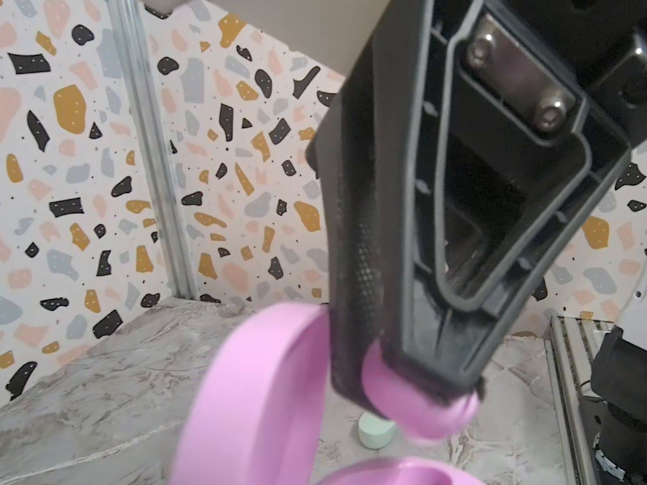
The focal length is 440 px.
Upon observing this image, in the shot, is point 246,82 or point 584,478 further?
point 246,82

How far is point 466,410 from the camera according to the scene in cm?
7.0

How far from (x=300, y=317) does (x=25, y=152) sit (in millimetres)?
730

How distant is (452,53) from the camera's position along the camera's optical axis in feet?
0.304

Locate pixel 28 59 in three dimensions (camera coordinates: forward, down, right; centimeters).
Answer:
(67.8, -22.3, -37.7)

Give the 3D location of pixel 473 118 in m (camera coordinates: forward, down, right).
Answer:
(0.100, -0.027, 0.036)

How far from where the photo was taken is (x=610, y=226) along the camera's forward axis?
0.644m

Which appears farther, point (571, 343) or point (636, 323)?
point (571, 343)

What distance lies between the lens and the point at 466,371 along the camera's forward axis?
69 millimetres

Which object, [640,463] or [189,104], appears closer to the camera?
[640,463]

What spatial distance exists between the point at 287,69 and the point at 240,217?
0.270m

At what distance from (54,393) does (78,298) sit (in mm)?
156

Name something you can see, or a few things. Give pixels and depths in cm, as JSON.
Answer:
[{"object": "pink bud", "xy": [414, 404], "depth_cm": 7.0}]

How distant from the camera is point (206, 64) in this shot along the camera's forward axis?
797mm

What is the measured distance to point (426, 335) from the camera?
70mm

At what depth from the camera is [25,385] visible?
0.695m

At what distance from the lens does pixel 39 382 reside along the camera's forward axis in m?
0.680

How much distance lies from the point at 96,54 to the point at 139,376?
0.468 m
